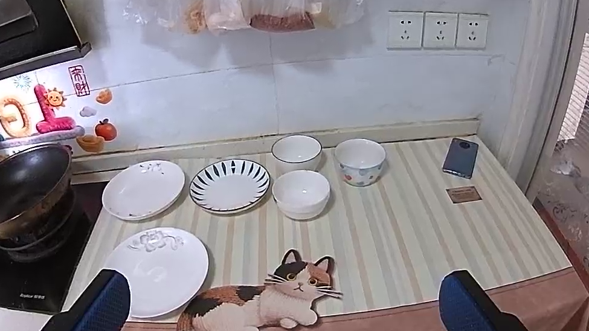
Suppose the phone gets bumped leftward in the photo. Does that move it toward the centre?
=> Yes.
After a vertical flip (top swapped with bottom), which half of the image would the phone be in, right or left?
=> Right.
